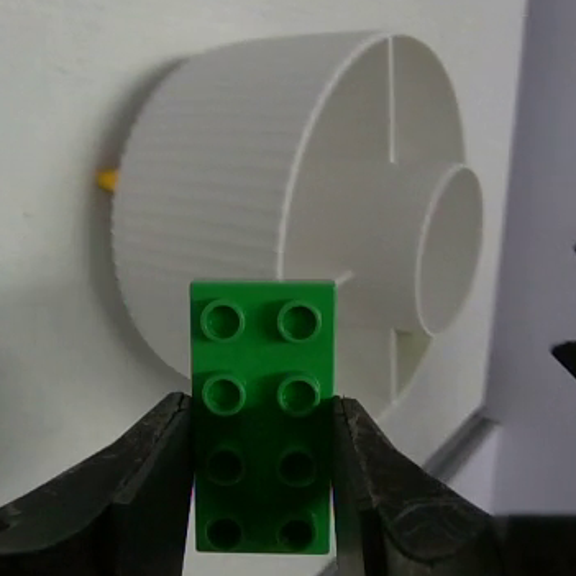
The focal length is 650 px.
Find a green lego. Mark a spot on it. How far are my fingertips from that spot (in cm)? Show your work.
Where the fingertips would meet: pixel (263, 412), depth ~ 14.9 cm
Green lego: pixel (260, 333), depth ~ 14.1 cm
Ahead = object depth - fingertip depth = 14.1 - 14.9 = -0.8 cm
Right of the fingertips ~ 0.0 cm
Down from the fingertips ~ -1.8 cm
Distance = sqrt(ahead**2 + right**2 + down**2) = sqrt((-0.8)**2 + 0.0**2 + (-1.8)**2) = 2.0 cm
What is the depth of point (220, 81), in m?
0.214
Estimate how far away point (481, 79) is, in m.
0.537
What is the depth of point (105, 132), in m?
0.240
